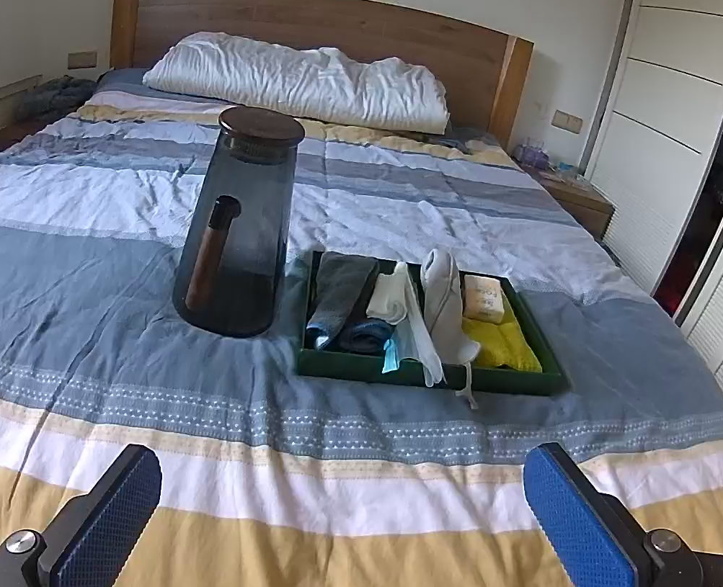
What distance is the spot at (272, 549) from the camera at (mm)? 302 mm.
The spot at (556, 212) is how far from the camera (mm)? 1151 mm.
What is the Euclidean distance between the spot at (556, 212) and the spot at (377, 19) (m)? 1.155 m.
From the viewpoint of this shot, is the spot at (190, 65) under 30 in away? No.
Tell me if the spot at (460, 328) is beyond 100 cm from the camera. No.
